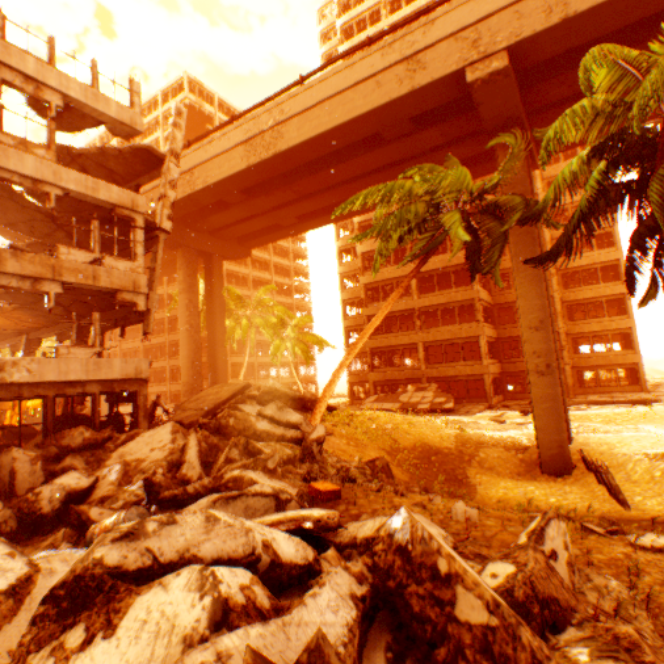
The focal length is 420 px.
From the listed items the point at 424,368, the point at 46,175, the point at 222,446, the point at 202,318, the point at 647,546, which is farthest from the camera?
the point at 202,318

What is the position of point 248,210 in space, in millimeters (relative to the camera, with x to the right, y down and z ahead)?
(-6296, -9034, 30663)

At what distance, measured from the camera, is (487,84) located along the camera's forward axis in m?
18.5

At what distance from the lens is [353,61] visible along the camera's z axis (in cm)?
2080

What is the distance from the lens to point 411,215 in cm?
1386

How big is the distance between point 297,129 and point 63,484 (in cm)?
2061

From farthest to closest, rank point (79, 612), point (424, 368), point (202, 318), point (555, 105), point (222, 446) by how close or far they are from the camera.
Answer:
point (202, 318) → point (424, 368) → point (555, 105) → point (222, 446) → point (79, 612)

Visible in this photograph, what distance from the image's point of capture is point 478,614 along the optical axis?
8.61 ft

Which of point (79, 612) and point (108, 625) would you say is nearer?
point (108, 625)

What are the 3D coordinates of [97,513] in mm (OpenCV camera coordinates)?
(-3974, 3068, 6821)

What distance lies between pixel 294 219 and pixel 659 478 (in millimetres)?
27208

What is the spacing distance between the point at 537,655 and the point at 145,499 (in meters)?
7.28

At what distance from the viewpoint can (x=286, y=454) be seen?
9.70 metres

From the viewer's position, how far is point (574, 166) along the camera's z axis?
1288 centimetres

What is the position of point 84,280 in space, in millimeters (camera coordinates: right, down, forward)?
(-7832, -1639, 12608)

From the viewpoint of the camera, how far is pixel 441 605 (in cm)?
279

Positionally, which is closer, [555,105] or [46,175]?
[46,175]

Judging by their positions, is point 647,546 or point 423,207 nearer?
point 647,546

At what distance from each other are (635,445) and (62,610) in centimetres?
2322

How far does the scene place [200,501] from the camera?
20.6 feet

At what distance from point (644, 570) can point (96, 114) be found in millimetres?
17908

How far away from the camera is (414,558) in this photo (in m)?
2.97

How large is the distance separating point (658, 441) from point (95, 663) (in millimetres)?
23712
